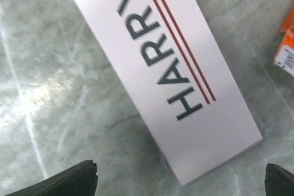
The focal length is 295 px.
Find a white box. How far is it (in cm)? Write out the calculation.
Position in the image: (155, 57)
Edge pixels: (114, 69), (203, 18)
Size in pixels = √((203 − 114)² + (69 − 18)²) = 103 px
True size ≈ 5.4 cm
Distance = focal length × true size ÷ size in pixels = 295 × 5.4 ÷ 103 = 15.5 cm
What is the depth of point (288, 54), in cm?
18.8
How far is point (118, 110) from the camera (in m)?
0.19
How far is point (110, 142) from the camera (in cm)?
19.4
